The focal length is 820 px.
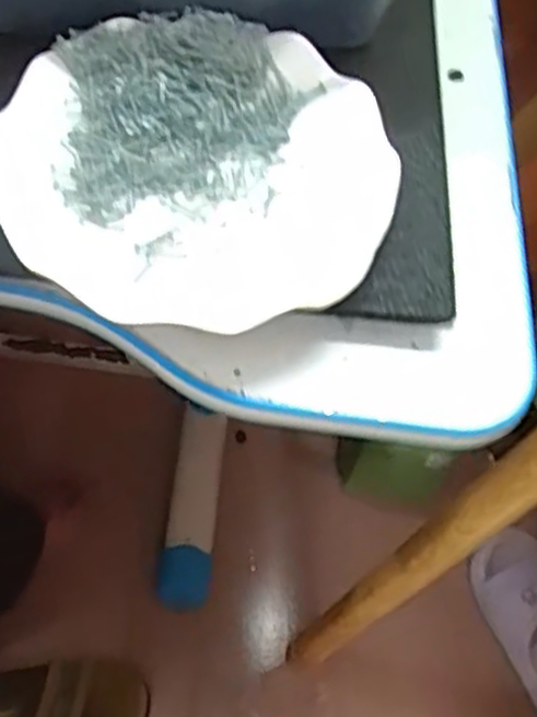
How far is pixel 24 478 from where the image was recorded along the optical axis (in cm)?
98.4

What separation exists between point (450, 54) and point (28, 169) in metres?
0.270

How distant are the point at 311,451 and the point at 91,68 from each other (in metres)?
0.672

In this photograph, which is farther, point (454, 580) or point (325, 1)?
point (454, 580)

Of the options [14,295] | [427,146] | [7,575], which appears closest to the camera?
[14,295]

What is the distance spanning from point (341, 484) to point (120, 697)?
33.3 centimetres

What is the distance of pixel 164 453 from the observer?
976mm

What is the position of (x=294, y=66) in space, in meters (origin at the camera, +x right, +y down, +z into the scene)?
(0.013, -0.149, 0.405)

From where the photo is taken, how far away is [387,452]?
3.115 ft

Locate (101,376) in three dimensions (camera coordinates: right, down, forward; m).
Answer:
(-0.206, 0.021, 0.996)

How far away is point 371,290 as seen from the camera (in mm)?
371

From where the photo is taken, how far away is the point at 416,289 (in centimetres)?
37.8

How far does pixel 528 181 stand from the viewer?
0.932 m

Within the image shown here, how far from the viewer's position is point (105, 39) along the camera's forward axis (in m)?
0.394

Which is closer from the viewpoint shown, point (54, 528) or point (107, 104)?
point (107, 104)

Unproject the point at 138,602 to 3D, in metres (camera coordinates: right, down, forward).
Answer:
(-0.146, 0.267, 0.927)

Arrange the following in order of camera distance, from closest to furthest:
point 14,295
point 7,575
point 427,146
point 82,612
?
point 14,295 → point 427,146 → point 7,575 → point 82,612

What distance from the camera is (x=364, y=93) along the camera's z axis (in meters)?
0.396

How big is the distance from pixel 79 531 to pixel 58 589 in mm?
66

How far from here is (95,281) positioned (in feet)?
1.122

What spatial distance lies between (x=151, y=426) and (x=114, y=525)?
0.412 ft

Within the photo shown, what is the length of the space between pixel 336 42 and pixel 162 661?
0.699 meters

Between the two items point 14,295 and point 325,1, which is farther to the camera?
point 325,1
